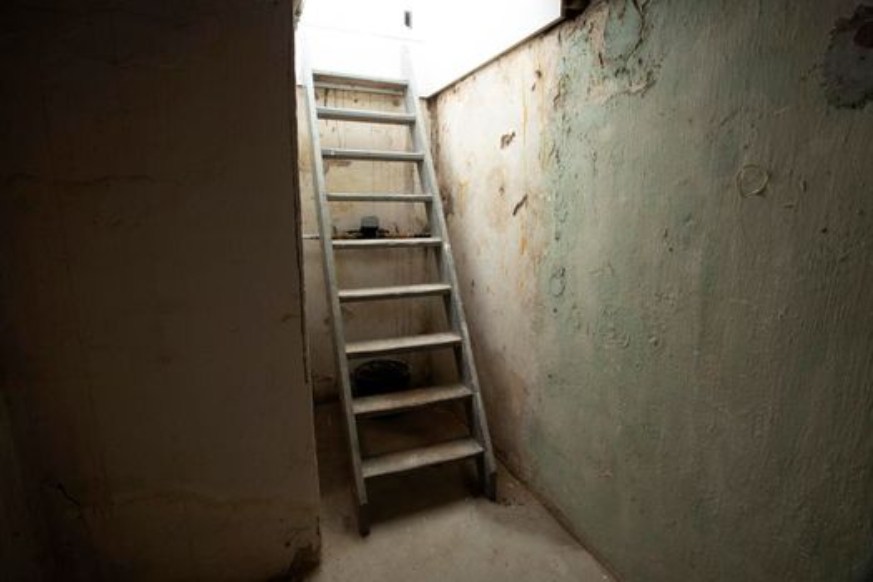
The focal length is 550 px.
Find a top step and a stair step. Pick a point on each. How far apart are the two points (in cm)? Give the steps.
Top step: pixel (360, 82), depth ≈ 267.5 cm
Stair step: pixel (419, 458), depth ≈ 216.1 cm
Offset in the image plane ≈ 170.8 cm
Depth offset = 267.5 - 216.1 = 51.4 cm
Straight-line distance = sqrt(offset in the image plane^2 + depth offset^2) = sqrt(170.8^2 + 51.4^2) = 178.4 cm
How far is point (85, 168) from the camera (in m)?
1.459
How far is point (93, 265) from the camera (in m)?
1.503
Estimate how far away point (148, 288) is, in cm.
154.9
